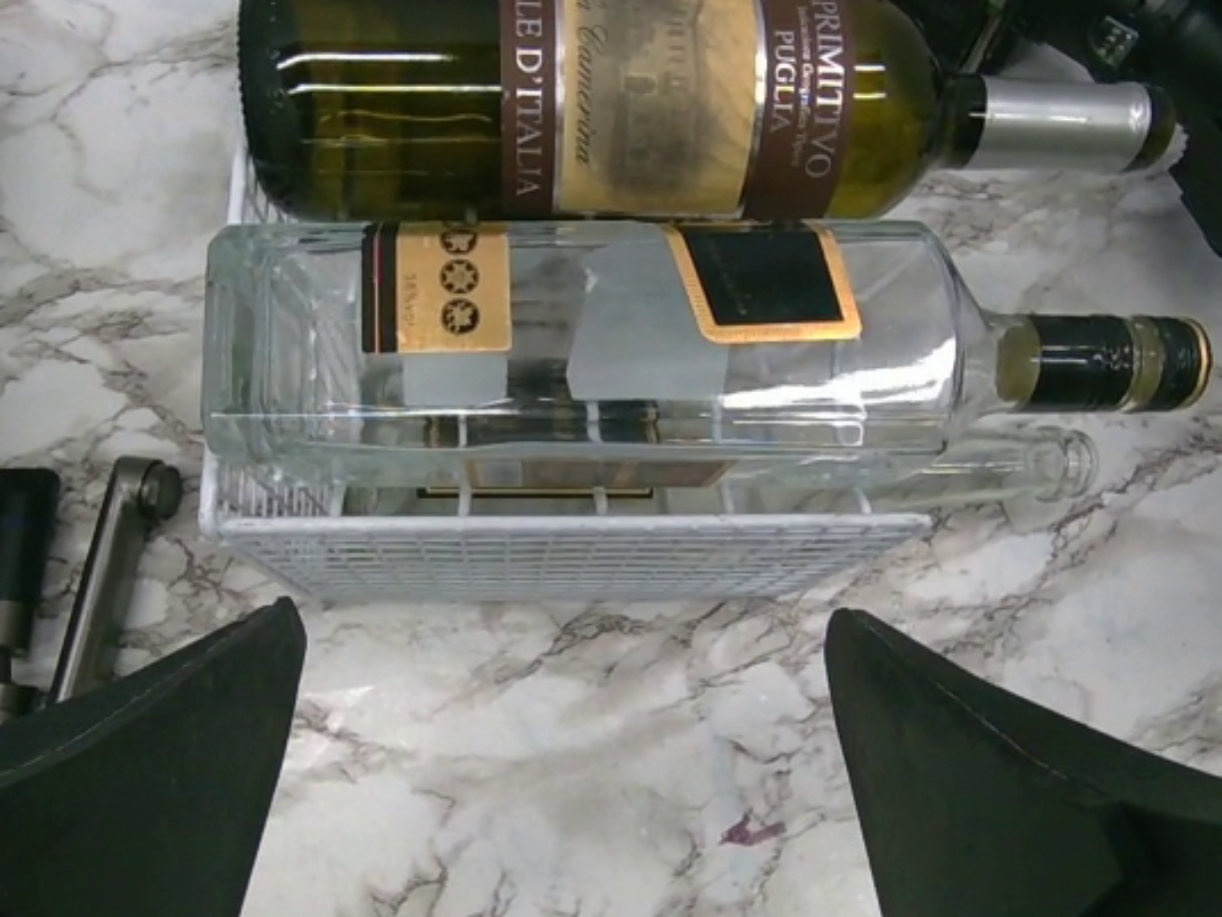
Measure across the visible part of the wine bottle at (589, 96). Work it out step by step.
Actual size ≈ 28.7 cm
Edges: (243, 90), (1169, 108)
Size in the image = √((1169 − 243)² + (108 − 90)²) = 926 px
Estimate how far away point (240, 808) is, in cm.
12.5
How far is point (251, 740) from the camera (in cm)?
12.8
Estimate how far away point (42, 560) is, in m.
0.357
